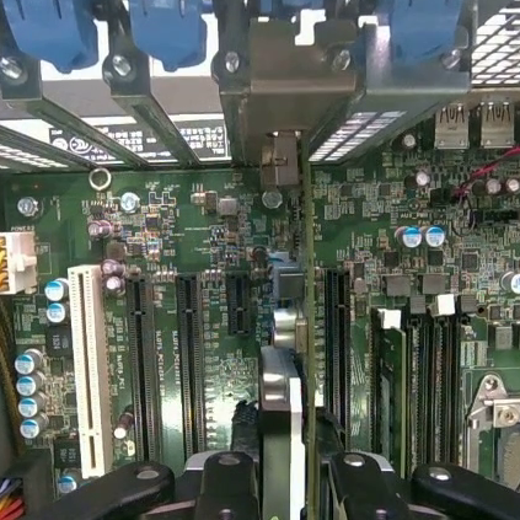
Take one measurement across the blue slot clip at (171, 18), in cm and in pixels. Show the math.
Real span ≈ 1.1 cm
Edge pixels: (132, 24), (202, 15)
Span in pixels = √((202 - 132)² + (24 - 15)²) = 71 px
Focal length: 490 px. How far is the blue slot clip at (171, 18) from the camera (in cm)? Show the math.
Depth = focal length × real span / span in pixels = 490 × 1.1 / 71 = 7.6 cm
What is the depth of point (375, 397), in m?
0.207
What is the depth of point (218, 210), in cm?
20.0
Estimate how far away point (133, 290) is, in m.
0.197
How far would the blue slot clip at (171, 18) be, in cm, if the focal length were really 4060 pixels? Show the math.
Depth = focal length × real span / span in pixels = 4060 × 1.1 / 71 = 62.9 cm
